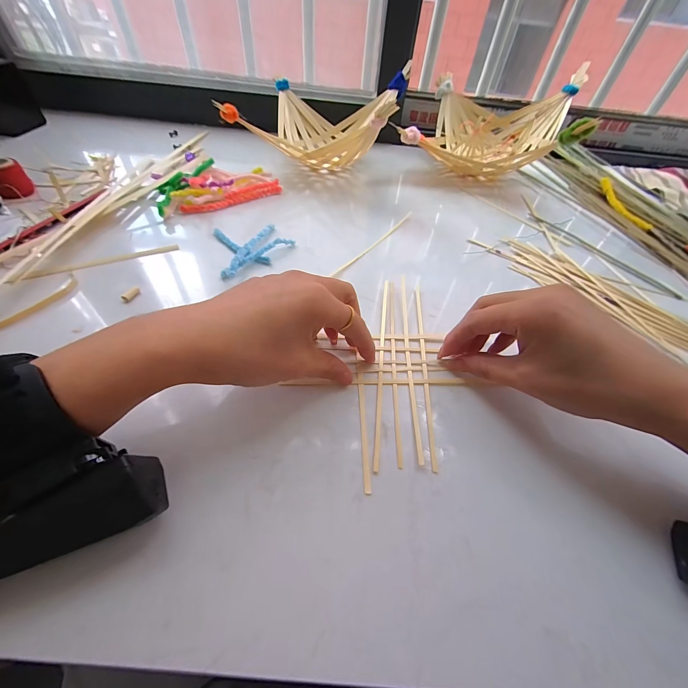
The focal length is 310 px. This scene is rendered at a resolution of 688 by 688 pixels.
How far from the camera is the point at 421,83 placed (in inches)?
22.57

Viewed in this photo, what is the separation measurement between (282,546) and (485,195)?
48.2 cm

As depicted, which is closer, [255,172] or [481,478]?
[481,478]

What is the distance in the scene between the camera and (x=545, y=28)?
0.51 metres

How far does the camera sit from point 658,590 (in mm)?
155

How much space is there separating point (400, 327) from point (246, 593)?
0.651ft

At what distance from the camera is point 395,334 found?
25.3cm

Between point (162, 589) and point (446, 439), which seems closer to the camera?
point (162, 589)

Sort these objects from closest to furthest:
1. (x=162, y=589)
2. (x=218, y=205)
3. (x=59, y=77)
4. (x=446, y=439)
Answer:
(x=162, y=589), (x=446, y=439), (x=218, y=205), (x=59, y=77)

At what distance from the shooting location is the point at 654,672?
0.14 metres

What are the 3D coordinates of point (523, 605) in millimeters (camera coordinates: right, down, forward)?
(87, 127, 148)

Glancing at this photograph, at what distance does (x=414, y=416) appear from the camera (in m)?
0.21

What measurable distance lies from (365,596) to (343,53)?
0.78m

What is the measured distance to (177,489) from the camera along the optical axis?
166 mm

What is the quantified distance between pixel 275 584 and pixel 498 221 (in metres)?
0.43

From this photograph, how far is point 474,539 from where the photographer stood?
0.17 metres

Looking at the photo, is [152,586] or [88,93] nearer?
[152,586]

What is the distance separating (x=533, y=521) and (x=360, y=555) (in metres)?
0.10

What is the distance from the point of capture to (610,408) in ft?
0.51

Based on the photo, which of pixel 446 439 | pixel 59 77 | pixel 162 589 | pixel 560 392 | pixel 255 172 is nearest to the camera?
pixel 162 589

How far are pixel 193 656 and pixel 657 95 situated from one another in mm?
969

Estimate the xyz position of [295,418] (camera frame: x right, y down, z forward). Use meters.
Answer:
(-0.033, 0.050, 0.204)

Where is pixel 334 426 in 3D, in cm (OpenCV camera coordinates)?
(-0.7, 5.4, 20.1)
